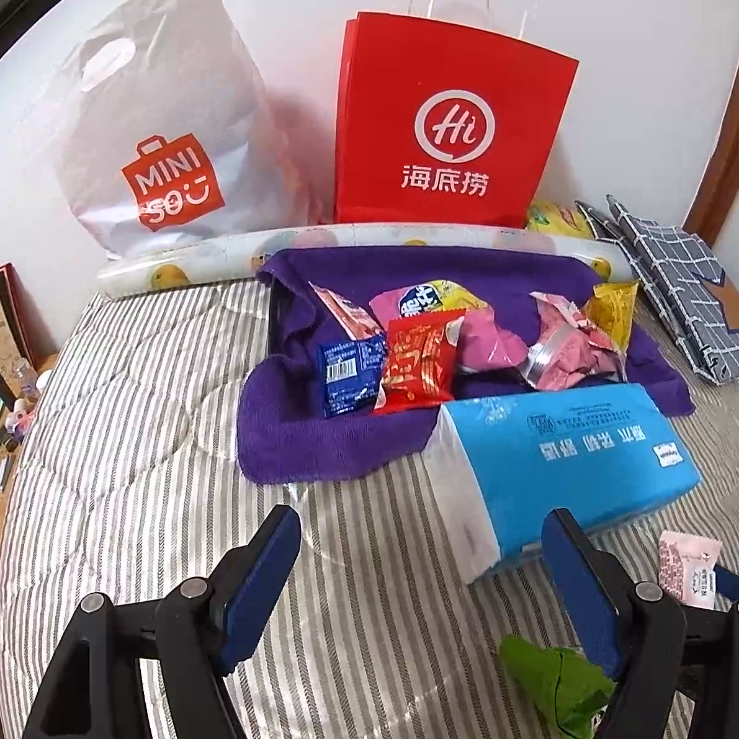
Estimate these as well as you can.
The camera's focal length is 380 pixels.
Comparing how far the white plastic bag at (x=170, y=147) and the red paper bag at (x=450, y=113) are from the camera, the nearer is the white plastic bag.
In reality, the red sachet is 4.1 centimeters wide.
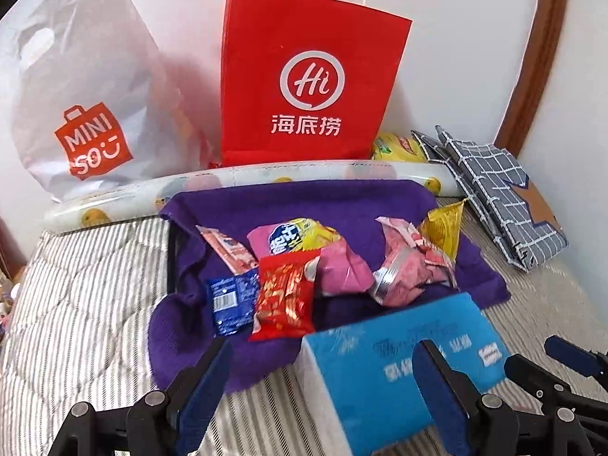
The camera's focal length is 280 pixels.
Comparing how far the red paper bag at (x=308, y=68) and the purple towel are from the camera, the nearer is the red paper bag.
